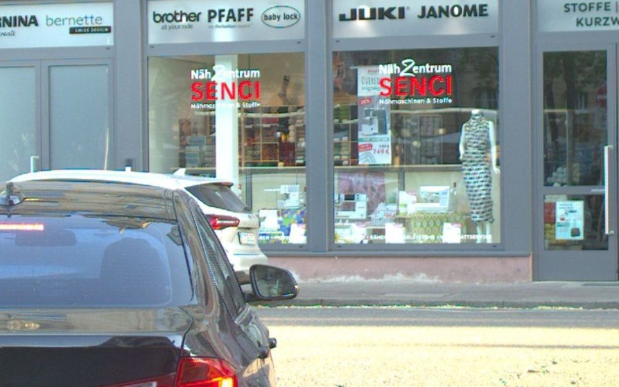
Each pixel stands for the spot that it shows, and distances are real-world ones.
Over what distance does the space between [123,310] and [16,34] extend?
23.5 metres

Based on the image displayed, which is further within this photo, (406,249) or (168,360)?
(406,249)

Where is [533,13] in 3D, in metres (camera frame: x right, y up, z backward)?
(2.62, 2.09, -27.92)

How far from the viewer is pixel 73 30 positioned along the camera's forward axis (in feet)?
97.8

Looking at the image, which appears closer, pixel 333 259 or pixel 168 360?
pixel 168 360

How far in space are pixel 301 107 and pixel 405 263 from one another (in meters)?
4.37

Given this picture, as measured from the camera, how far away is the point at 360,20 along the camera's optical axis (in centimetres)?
2865

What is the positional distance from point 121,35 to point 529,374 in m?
15.3

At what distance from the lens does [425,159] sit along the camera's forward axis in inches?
1233

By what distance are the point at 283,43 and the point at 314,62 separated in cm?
343

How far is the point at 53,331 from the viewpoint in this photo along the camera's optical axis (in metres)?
6.82

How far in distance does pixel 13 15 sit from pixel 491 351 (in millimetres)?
14477

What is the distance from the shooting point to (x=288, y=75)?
32.4 m

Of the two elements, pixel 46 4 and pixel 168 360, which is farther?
pixel 46 4

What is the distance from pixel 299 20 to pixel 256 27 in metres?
0.59

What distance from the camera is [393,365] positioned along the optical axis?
16066 mm

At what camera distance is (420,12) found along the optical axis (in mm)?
28517

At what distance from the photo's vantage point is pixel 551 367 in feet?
51.6

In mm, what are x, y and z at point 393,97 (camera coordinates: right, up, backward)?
(1033, 1173, -29239)

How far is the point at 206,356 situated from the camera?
272 inches

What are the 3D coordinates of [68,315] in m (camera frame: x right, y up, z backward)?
(-0.71, -0.36, -7.01)
